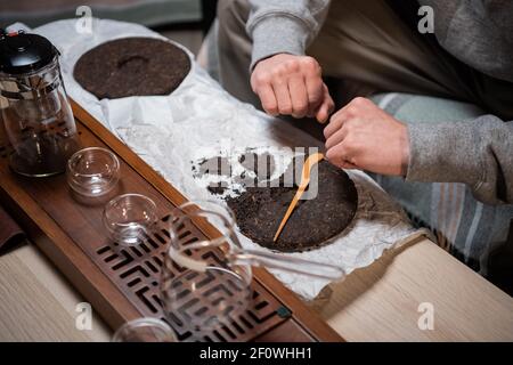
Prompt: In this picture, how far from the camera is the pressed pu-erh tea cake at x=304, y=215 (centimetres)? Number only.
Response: 128

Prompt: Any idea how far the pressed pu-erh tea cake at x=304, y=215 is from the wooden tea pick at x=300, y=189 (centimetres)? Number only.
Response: 4

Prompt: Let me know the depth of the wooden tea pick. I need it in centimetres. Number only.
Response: 131

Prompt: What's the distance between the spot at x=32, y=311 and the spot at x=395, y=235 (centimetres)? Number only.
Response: 49

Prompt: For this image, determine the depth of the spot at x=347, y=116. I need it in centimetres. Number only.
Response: 130

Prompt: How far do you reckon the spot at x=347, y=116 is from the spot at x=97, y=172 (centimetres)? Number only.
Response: 35

